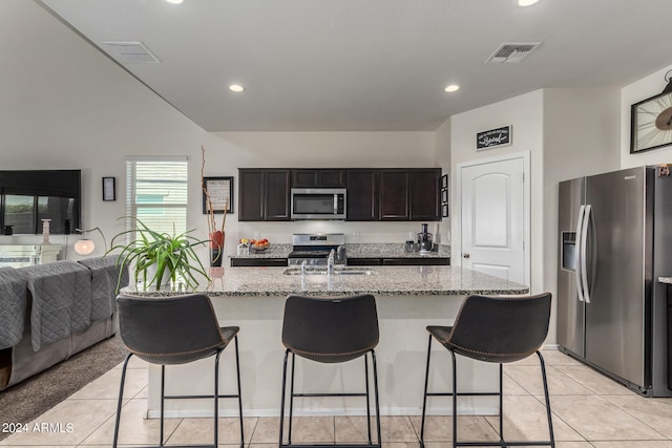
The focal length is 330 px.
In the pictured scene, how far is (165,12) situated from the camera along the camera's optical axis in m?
2.06

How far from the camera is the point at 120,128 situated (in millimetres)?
4934

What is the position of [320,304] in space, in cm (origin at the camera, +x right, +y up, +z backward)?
(-7, -37, -153)

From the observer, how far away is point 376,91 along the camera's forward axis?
3328mm

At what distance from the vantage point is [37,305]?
252 centimetres

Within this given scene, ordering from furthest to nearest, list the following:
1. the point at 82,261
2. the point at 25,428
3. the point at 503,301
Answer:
the point at 82,261, the point at 25,428, the point at 503,301

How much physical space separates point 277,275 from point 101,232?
405cm

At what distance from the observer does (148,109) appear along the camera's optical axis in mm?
4922

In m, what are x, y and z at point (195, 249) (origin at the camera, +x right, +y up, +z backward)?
(-2.07, -0.37, -4.88)

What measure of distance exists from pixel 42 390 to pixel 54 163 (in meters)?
3.91

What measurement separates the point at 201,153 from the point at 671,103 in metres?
5.29

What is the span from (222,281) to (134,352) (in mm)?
616

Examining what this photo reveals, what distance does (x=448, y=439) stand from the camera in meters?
1.92

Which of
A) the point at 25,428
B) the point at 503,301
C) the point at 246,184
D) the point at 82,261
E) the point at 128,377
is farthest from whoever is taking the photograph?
the point at 246,184

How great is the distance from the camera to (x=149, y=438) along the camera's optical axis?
1.93 meters

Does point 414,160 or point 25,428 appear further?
point 414,160

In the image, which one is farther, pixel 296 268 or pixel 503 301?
pixel 296 268

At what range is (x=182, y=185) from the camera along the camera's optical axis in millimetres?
4918

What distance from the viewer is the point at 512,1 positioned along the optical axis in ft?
6.43

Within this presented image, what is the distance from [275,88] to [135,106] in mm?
2947

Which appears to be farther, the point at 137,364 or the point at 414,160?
the point at 414,160

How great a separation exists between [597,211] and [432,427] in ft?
7.27

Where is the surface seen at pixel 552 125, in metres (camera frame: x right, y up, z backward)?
(2.17, 0.99, -3.31)
